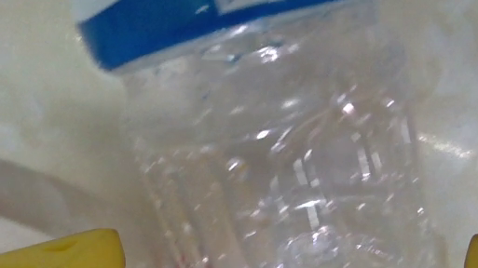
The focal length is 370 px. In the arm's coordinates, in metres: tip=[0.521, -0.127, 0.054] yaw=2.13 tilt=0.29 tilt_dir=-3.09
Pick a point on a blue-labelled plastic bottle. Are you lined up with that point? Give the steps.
Blue-labelled plastic bottle: at (279, 169)
Going straight down, the gripper lands at: (281, 200)
Gap right in the image ≈ 0.000 m
Gap up in the image ≈ 0.011 m
Image right, in the arm's axes = (cos(yaw), sin(yaw)) = (cos(2.13), sin(2.13)) = (-0.531, 0.848)
Image up, in the arm's axes = (-sin(yaw), cos(yaw)) = (-0.848, -0.531)
Move = gap right × image right + gap up × image up = 0.000 × (-0.531, 0.848) + 0.011 × (-0.848, -0.531) = (-0.009, -0.006) m
Target = tip + move = (0.521, -0.127) + (-0.009, -0.006) = (0.512, -0.133) m
Length of the move = √((-0.009)² + (-0.006)²) = 0.011 m
Lined up (within 0.02 m)? 0.011 < 0.02, so yes
